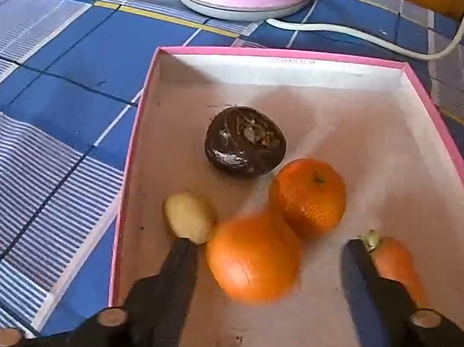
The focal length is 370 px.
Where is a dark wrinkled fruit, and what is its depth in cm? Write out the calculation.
Position in the image: (245, 142)
Opposite edges: (230, 173), (260, 112)
Size in the image = sqrt((260 - 230)^2 + (173 - 112)^2) = 68 px
Physical size: about 3.9 cm
Distance = focal length * physical size / size in the image = 370 * 3.9 / 68 = 21.2 cm
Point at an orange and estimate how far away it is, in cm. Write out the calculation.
Position in the image: (308, 191)
Opposite edges: (283, 166), (337, 224)
Size in the image = sqrt((337 - 283)^2 + (224 - 166)^2) = 79 px
Physical size: about 3.8 cm
Distance = focal length * physical size / size in the image = 370 * 3.8 / 79 = 17.8 cm
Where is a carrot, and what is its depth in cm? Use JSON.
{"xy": [394, 263], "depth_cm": 16.2}
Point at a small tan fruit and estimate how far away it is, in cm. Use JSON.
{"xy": [188, 212], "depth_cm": 16.2}
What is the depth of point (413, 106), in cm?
24.5
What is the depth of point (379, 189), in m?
0.21
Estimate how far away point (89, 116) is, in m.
0.23
